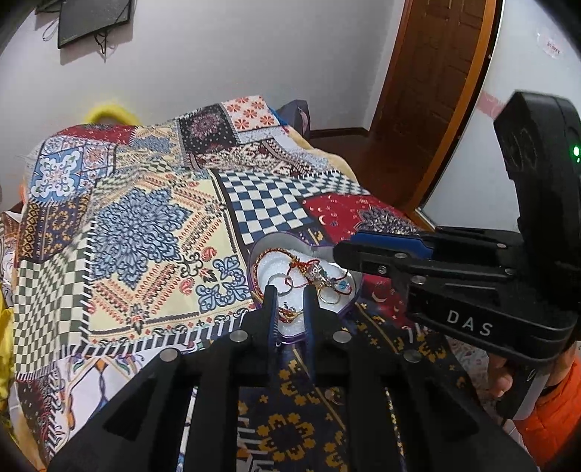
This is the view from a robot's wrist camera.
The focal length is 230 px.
### Give the pixel coordinates of a wooden door.
(422, 87)

### Where in the image can you see the patchwork bedspread?
(142, 218)

### Which is nearer to us in this shot, the spot at pixel (251, 243) or the heart-shaped purple jewelry box?
The heart-shaped purple jewelry box.

